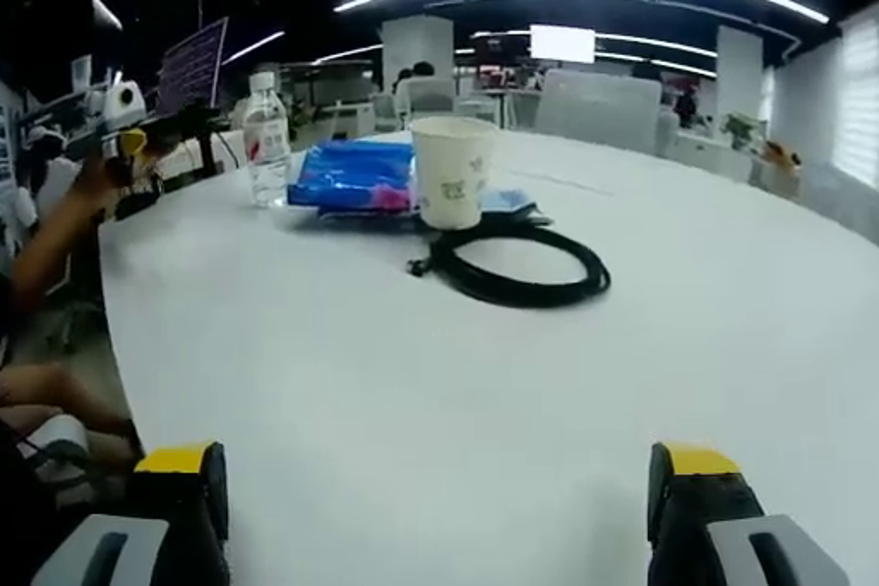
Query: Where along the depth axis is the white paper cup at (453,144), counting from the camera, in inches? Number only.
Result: 9.9
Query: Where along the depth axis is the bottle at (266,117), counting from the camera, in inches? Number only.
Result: 15.0
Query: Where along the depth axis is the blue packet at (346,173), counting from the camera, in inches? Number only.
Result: 13.9
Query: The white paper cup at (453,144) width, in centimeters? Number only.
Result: 5.5
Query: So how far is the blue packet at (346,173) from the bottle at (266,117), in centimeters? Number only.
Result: 15.1
